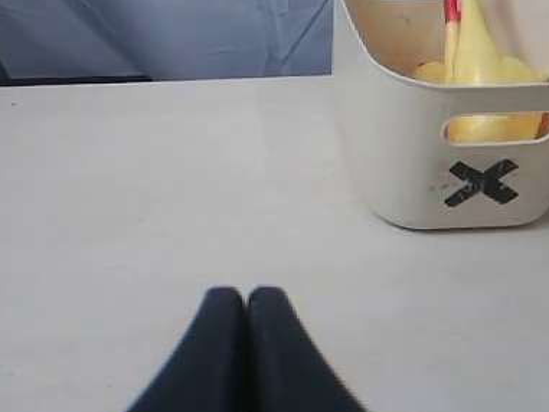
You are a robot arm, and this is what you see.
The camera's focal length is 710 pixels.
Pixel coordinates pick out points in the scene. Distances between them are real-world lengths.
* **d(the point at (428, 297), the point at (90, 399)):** 0.244 meters.
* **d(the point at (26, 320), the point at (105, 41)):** 0.573 meters.
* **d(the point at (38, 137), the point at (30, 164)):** 0.042 meters.
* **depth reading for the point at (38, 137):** 0.653 meters.
